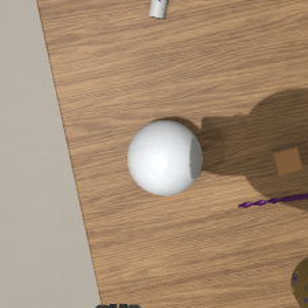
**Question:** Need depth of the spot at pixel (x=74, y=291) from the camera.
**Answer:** The distance from the camera to the spot at pixel (x=74, y=291) is 150.4 cm.

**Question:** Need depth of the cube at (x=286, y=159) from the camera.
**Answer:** The distance from the camera to the cube at (x=286, y=159) is 49.5 cm.

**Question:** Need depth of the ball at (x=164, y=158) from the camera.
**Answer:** The distance from the camera to the ball at (x=164, y=158) is 45.2 cm.

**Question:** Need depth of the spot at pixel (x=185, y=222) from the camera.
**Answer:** The distance from the camera to the spot at pixel (x=185, y=222) is 52.9 cm.

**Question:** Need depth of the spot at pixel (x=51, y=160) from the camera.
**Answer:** The distance from the camera to the spot at pixel (x=51, y=160) is 144.5 cm.

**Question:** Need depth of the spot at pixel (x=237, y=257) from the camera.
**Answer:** The distance from the camera to the spot at pixel (x=237, y=257) is 53.5 cm.

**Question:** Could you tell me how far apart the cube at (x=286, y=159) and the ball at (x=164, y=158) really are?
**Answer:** Measured in 3D, the distance from the cube at (x=286, y=159) to the ball at (x=164, y=158) is 11.9 cm.

